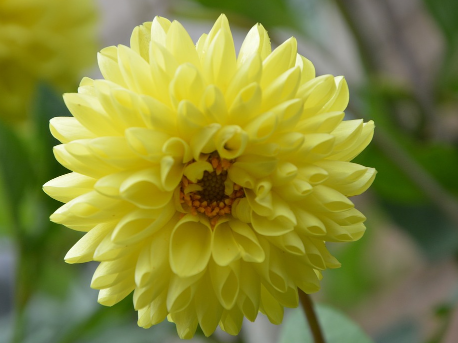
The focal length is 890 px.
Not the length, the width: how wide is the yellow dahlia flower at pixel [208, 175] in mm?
89 mm
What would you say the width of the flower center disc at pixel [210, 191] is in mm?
19 mm
